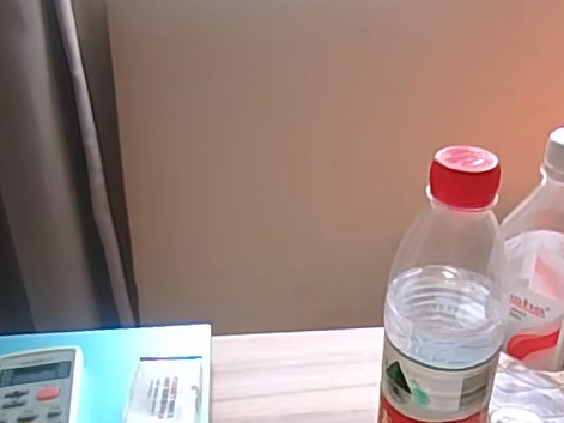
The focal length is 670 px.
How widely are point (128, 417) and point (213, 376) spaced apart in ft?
0.339

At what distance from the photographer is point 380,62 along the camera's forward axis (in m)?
1.462

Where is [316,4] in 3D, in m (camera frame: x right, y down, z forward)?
(0.073, -0.427, 1.395)

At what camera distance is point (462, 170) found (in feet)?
0.981

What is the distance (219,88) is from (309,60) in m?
0.200

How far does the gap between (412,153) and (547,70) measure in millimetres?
347

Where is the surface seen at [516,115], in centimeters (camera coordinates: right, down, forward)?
(53.3, -21.8, 149.7)

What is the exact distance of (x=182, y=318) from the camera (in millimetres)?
1433

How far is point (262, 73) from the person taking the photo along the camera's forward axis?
1430 millimetres

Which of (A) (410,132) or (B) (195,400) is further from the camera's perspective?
(A) (410,132)

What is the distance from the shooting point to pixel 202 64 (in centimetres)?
138.6

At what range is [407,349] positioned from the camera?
0.342m

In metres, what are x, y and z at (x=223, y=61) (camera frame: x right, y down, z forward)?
(-0.119, -0.307, 1.397)

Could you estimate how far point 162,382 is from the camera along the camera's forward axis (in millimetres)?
436

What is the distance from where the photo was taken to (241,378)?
19.86 inches

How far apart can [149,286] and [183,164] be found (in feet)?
0.856

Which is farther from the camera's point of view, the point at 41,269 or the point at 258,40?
the point at 258,40

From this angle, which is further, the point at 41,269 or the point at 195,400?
the point at 41,269

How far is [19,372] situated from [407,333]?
0.269 meters

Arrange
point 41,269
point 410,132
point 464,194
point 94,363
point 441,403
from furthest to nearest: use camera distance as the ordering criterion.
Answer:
point 410,132
point 41,269
point 94,363
point 441,403
point 464,194

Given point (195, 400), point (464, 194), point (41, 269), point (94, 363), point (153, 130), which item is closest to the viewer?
point (464, 194)

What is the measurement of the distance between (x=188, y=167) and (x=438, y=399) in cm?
113.0

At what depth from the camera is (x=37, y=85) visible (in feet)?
3.374
